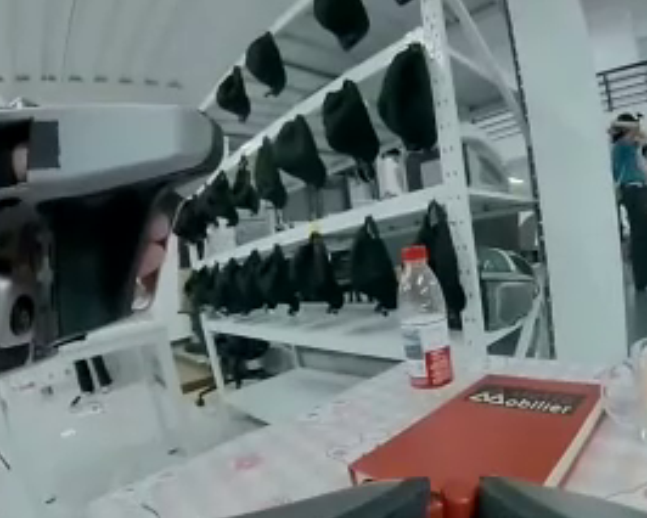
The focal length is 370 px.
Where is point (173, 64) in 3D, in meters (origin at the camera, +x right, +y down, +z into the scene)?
(-1.463, -1.781, 3.391)

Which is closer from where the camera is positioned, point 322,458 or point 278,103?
point 322,458

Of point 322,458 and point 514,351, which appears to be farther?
point 514,351

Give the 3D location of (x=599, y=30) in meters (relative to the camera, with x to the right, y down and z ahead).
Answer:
(4.405, -4.261, 4.713)

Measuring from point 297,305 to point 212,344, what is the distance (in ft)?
4.074

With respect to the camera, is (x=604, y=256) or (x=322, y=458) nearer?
(x=322, y=458)

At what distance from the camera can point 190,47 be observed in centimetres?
314.0

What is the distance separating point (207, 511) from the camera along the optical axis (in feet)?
1.123

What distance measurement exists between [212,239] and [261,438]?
1925 mm

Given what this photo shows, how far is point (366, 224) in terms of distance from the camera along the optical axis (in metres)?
1.069

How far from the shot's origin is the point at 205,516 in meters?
0.334

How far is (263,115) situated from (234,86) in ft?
1.460

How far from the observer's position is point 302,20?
139.8 centimetres

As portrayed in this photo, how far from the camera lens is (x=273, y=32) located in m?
1.471

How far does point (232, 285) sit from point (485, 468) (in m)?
1.622

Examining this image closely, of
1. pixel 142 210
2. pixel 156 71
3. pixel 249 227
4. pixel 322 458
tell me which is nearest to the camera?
pixel 142 210

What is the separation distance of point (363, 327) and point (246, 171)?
0.849 metres

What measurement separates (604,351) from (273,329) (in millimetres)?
1372

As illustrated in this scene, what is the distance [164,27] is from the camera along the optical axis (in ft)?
9.268

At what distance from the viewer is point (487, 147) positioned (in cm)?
105.5

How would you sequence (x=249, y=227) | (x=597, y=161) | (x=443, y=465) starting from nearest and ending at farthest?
(x=443, y=465) → (x=597, y=161) → (x=249, y=227)

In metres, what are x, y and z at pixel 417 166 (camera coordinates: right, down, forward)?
(0.293, -0.309, 1.175)

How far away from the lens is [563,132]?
3.399ft
